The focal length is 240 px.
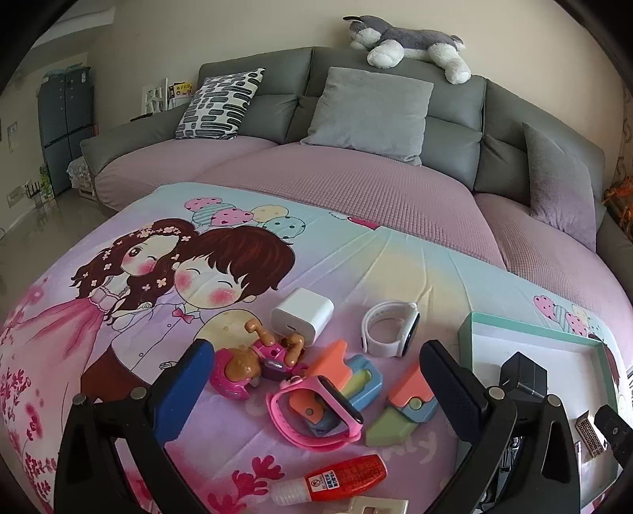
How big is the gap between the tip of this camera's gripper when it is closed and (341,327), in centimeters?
9.7

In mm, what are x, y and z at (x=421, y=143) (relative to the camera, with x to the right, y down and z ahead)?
(359, -435, 684)

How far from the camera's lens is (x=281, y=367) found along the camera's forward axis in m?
0.168

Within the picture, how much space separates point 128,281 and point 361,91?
869 millimetres

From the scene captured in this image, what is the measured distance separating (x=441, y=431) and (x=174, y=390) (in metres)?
0.193

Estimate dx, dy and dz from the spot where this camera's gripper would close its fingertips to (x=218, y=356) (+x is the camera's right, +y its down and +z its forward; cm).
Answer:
(-6.9, 2.5, 2.5)

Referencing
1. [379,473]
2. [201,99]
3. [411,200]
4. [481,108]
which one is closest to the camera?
[379,473]

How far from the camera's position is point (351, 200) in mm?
444

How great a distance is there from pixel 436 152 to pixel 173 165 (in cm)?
90.3

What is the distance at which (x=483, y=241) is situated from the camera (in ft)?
1.308

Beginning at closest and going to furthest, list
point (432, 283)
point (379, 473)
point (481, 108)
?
point (379, 473)
point (432, 283)
point (481, 108)

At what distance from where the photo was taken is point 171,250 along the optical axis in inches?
11.04

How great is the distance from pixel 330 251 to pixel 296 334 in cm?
14.0

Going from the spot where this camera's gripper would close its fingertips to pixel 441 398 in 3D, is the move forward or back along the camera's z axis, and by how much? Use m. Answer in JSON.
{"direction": "back", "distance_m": 0.048}

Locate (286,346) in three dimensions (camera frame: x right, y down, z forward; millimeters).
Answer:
(-24, 61, 192)

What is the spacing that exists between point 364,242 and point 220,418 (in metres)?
0.271

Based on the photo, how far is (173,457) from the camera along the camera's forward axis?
117 mm

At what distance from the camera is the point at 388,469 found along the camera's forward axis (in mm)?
128

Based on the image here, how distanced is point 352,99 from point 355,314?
777 millimetres

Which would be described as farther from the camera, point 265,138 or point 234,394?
point 265,138

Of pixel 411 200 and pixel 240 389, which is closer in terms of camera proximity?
pixel 240 389

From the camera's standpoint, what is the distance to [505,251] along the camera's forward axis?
42.4cm

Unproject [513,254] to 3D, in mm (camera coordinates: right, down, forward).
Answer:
(435, -39, 402)

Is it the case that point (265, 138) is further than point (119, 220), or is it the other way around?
point (265, 138)

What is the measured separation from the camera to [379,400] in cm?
17.2

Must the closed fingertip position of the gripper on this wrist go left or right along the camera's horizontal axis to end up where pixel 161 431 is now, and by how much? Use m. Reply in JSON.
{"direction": "left", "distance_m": 0.049}

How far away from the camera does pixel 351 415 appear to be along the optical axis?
0.439 feet
